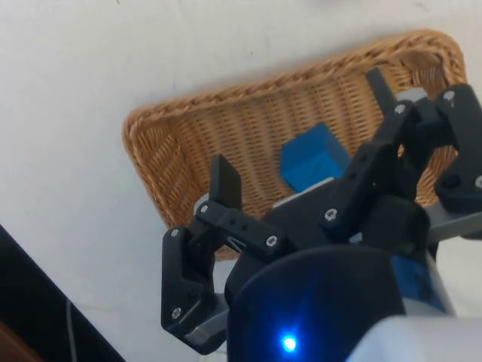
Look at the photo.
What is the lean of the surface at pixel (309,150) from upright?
about 2°
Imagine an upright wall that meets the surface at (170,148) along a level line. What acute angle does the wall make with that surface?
about 20°
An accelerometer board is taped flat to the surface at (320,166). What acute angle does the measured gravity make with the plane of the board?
about 76°
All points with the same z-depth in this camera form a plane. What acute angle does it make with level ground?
about 37°
